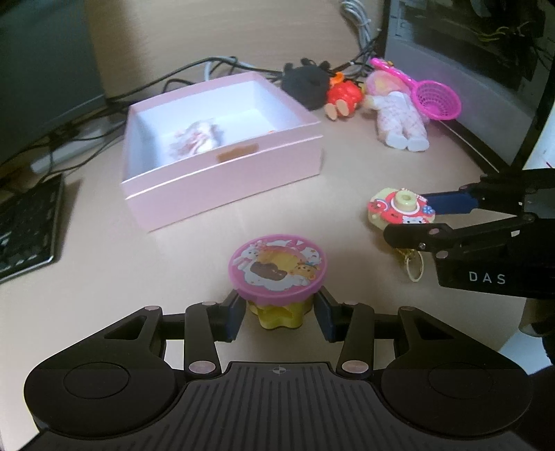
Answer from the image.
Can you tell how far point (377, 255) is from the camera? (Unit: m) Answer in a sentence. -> Relative to the camera, point (377, 255) sits at a depth of 0.218 m.
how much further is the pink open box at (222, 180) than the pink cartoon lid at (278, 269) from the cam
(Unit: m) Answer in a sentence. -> The pink open box at (222, 180) sits deeper in the scene than the pink cartoon lid at (278, 269), by 0.102 m.
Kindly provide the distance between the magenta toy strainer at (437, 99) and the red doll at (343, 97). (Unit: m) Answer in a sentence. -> The direct distance between the magenta toy strainer at (437, 99) and the red doll at (343, 97) works out to 0.159 m.
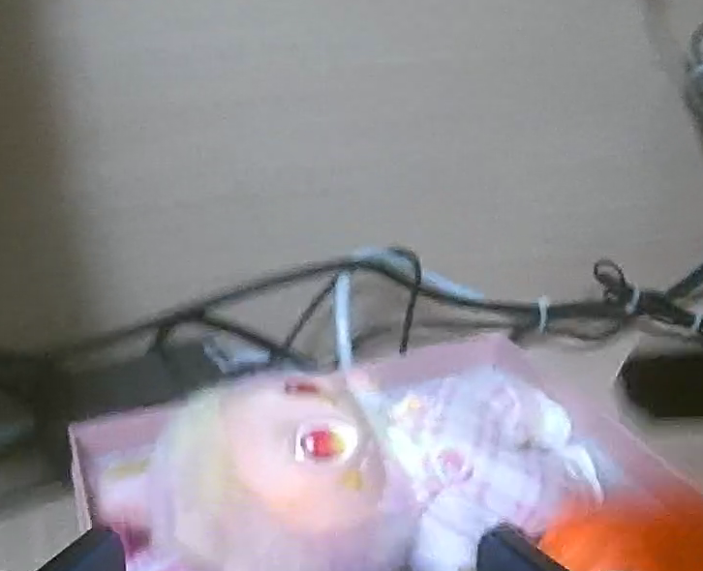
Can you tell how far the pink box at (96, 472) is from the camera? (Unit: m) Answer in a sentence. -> Relative to the camera, the pink box at (96, 472) sits at a depth of 0.245 m.
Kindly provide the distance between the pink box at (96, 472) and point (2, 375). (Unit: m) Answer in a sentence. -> The direct distance between the pink box at (96, 472) and point (2, 375) works out to 0.152 m.
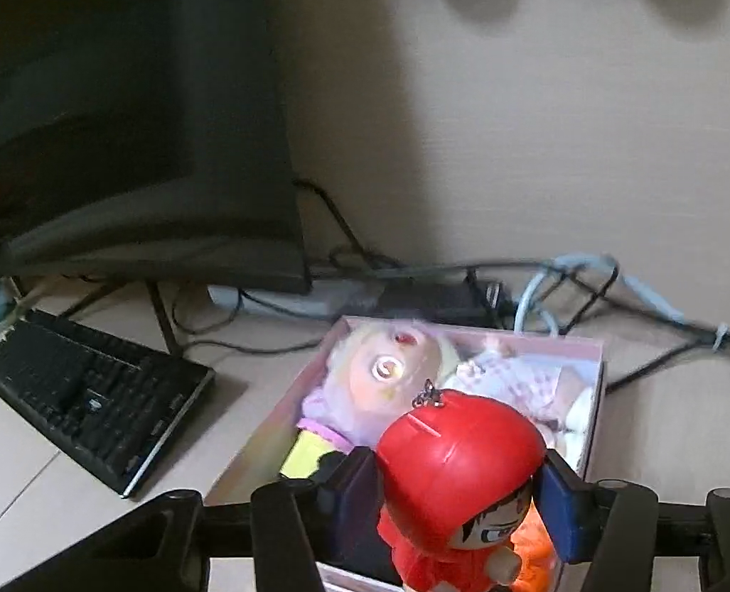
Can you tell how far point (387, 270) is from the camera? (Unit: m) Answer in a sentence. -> Relative to the camera, point (387, 270) sits at a depth of 0.496 m.
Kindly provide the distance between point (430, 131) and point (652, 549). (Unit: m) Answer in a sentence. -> The direct distance between point (430, 131) and point (652, 549) works out to 0.404 m.
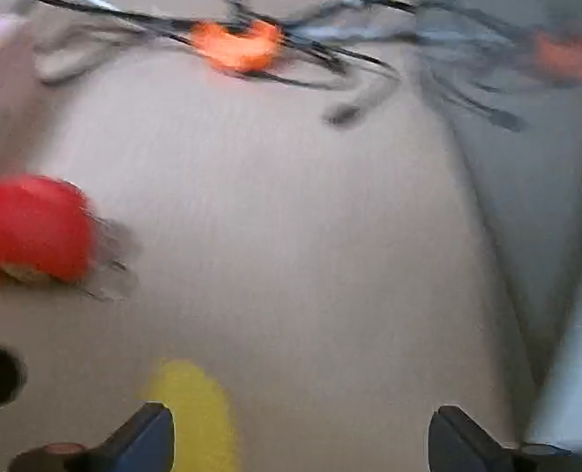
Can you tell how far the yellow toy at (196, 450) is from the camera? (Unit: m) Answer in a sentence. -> Relative to the camera, the yellow toy at (196, 450) sits at a depth of 0.190 m.
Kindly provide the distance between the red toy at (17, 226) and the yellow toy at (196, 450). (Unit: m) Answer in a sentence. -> The direct distance between the red toy at (17, 226) and the yellow toy at (196, 450) works out to 0.128 m.
